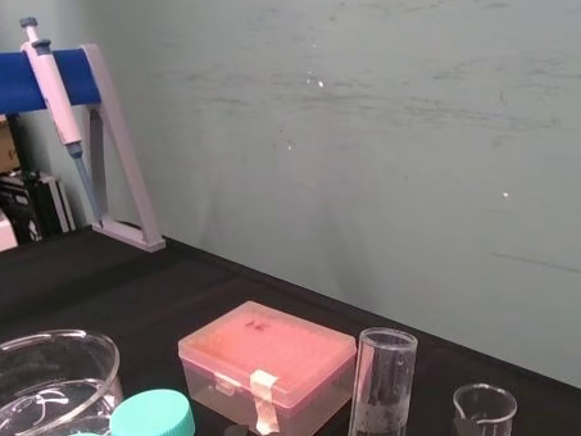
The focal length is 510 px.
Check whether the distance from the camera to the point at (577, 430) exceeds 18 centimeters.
yes
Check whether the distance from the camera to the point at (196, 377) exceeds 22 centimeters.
yes
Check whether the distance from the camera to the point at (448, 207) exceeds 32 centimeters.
yes
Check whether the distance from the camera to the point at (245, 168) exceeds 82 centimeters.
yes
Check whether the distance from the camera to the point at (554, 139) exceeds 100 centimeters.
no
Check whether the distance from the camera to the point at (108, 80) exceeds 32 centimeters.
yes
